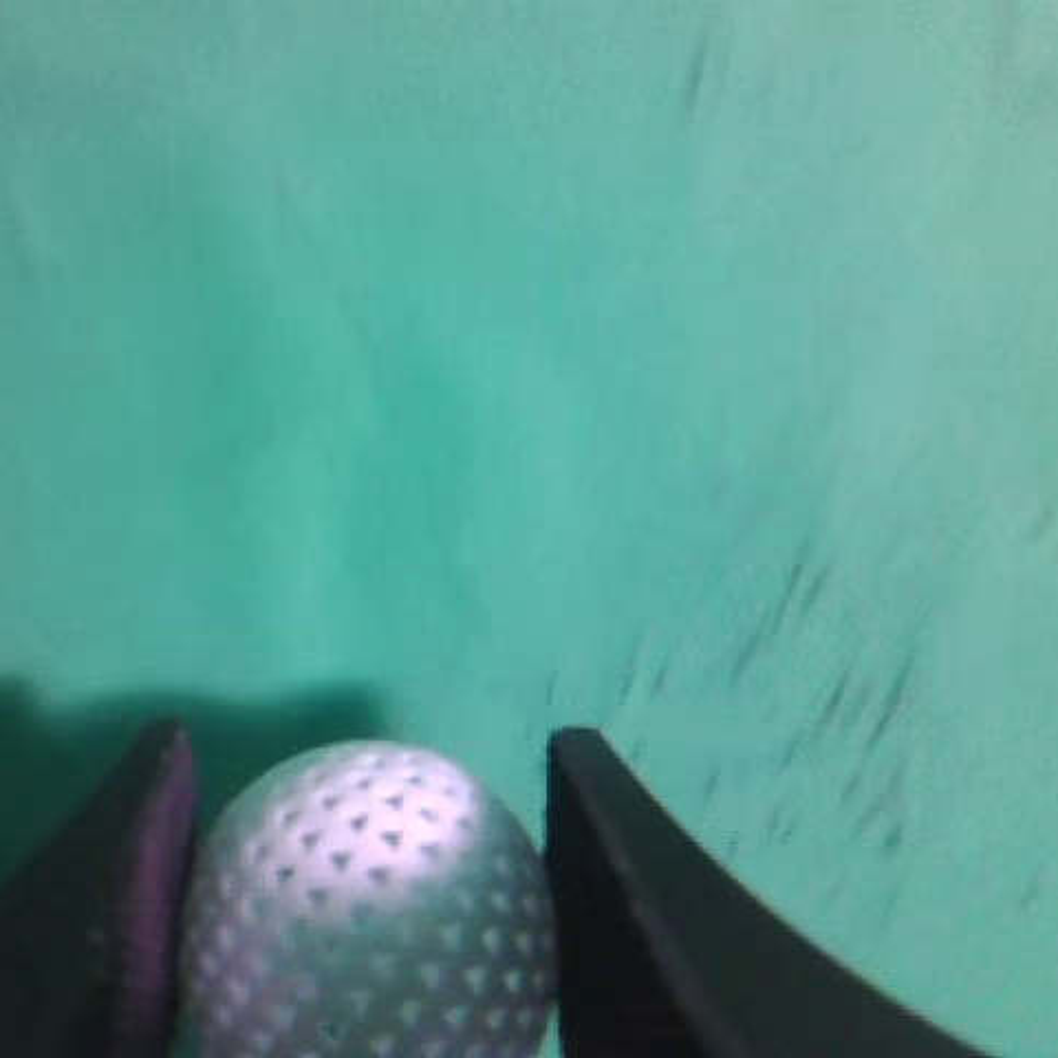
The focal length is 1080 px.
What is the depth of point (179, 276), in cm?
16.8
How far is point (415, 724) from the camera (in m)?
0.178
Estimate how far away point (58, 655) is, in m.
0.181
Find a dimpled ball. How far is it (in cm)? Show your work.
Pixel: (371, 915)
Edges: (188, 900), (549, 900)
Apparent size = 549 - 188 = 361 px
Physical size ≈ 3.5 cm
Depth = focal length * physical size / apparent size = 1080 * 3.5 / 361 = 10.5 cm
